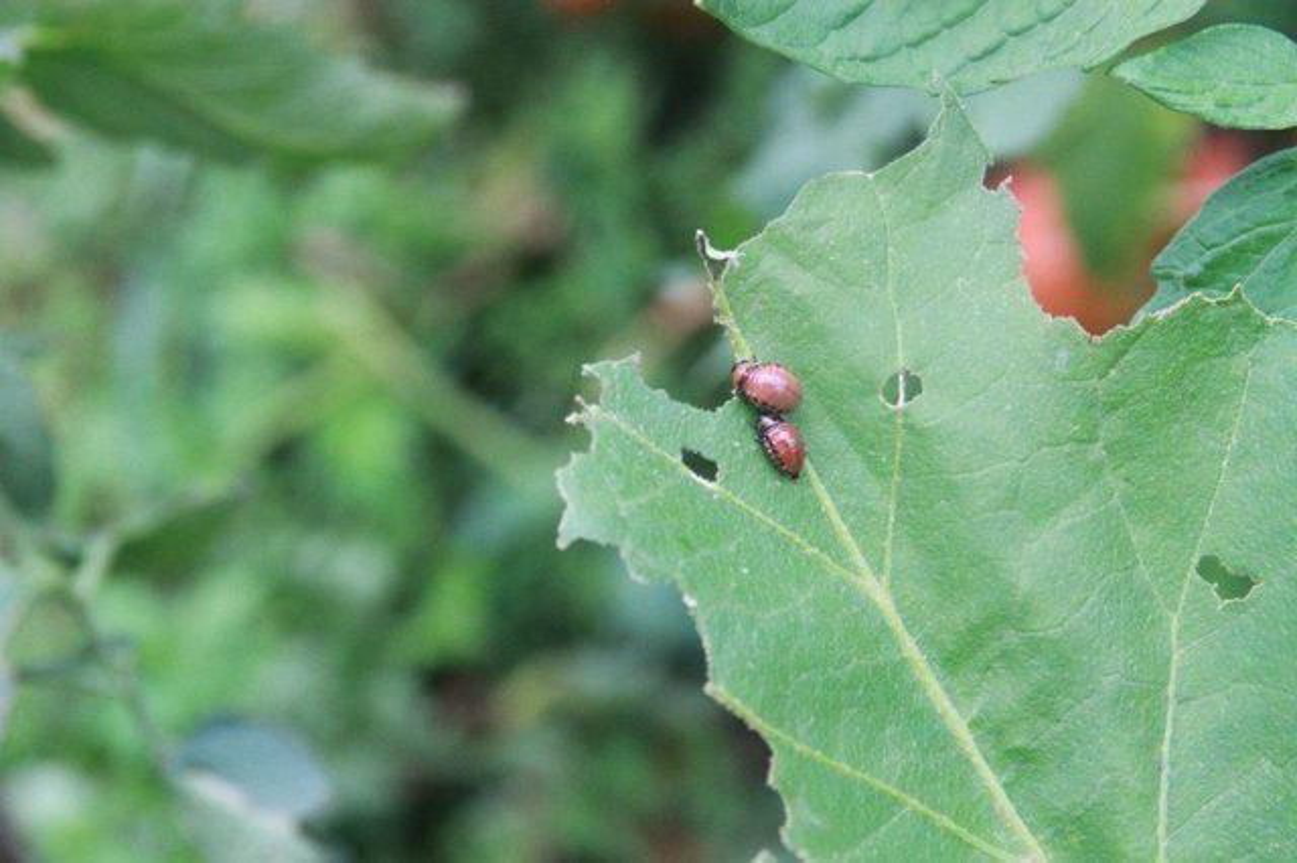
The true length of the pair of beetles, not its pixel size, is 1.6 centimeters.
